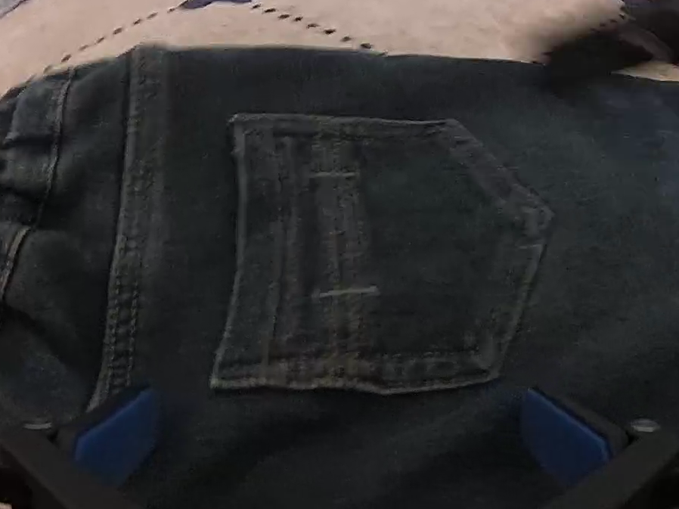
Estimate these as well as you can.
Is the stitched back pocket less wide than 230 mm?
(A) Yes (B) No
(A) Yes
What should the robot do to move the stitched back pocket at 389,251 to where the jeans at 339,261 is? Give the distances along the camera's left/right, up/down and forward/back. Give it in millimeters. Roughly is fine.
left 17 mm, down 3 mm and back 3 mm
